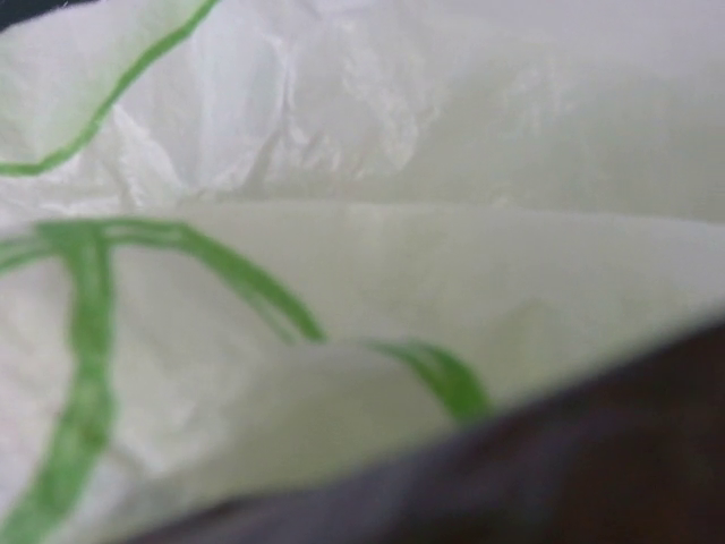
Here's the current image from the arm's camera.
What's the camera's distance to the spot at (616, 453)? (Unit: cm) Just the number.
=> 7.7
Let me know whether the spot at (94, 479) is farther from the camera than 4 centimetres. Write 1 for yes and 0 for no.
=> 1
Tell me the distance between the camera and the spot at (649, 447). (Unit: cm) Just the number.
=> 6.5
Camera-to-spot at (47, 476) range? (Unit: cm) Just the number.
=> 6.1
